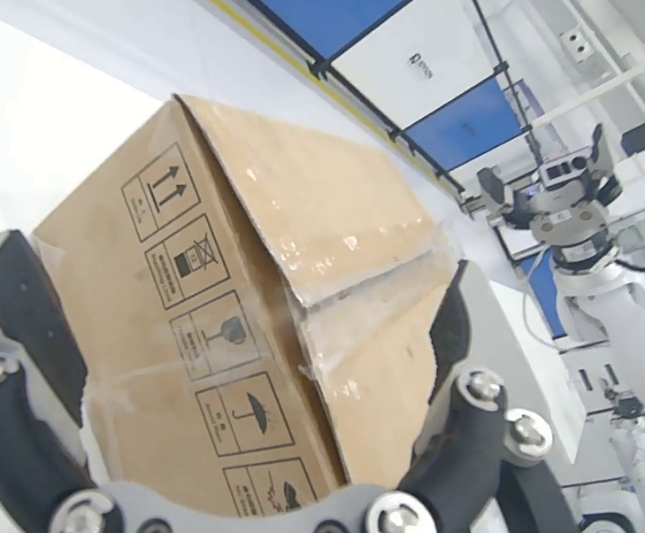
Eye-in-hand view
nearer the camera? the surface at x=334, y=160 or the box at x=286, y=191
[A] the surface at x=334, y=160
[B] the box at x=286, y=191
[B]
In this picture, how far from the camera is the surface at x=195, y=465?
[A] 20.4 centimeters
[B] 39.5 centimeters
[A]
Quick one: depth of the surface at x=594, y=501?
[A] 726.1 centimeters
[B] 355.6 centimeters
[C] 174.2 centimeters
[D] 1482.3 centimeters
[C]
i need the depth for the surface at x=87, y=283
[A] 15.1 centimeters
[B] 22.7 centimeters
[B]
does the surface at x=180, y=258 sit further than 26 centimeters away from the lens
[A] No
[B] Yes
[A]
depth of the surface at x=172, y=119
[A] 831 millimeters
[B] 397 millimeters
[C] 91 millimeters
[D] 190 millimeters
[D]
